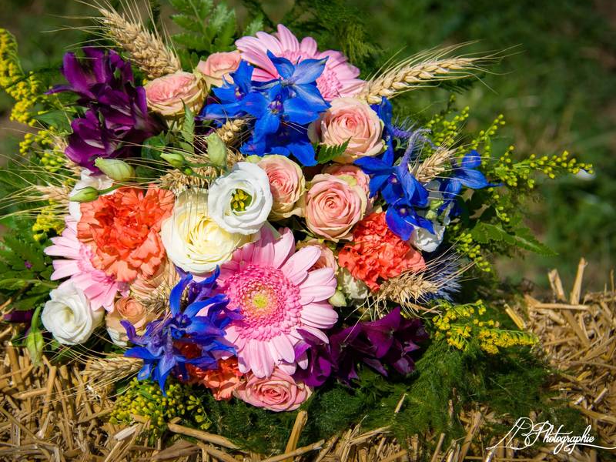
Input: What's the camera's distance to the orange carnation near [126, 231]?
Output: 53.3 cm
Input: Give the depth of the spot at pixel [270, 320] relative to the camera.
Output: 54.9 cm
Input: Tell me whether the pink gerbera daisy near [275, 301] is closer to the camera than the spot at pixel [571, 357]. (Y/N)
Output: Y
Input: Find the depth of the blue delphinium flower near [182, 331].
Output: 52.1 cm
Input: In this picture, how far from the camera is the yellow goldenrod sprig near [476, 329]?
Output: 55.7 cm
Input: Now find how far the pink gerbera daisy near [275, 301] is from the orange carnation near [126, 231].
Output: 11.8 cm
